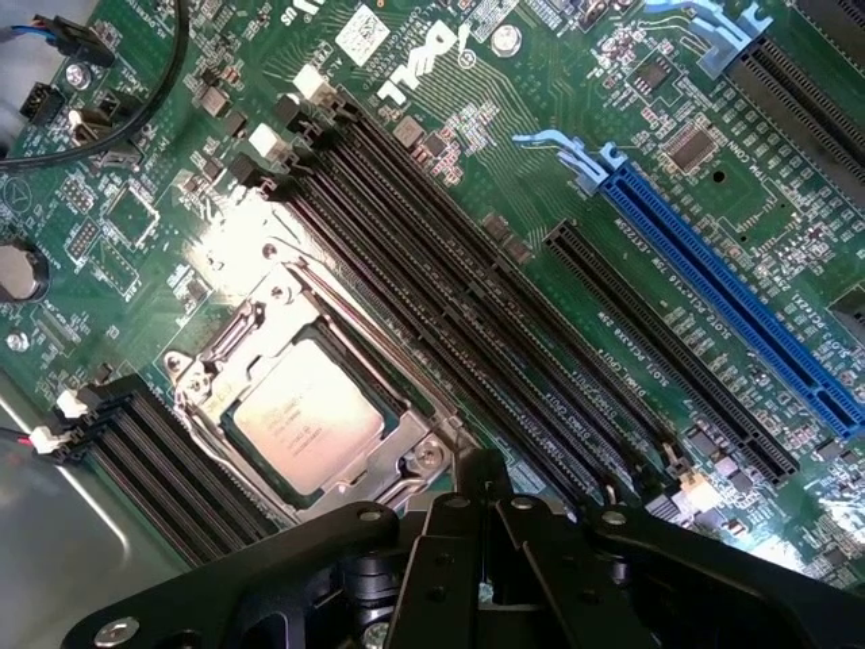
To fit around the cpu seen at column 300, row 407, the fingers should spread 4cm.
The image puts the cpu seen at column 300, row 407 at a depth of 17cm.
